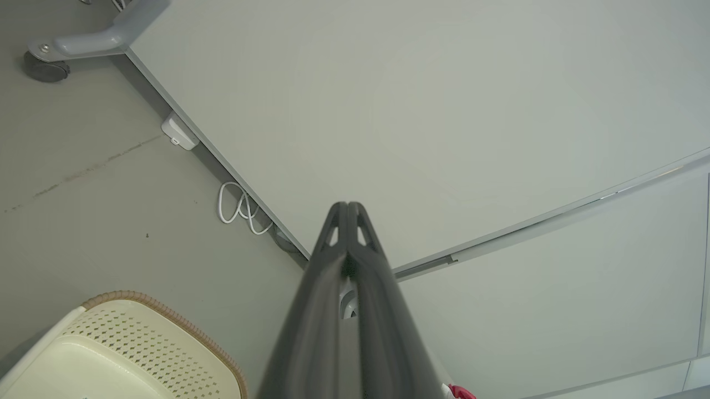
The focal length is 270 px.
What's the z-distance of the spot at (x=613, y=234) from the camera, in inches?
33.0 in
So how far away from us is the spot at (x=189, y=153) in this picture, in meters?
0.764 m
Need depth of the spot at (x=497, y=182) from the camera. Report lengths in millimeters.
767 mm
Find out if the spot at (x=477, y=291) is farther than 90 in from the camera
nope
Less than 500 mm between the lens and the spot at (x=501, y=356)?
nope
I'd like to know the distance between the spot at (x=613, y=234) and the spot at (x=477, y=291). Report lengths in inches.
18.5 in
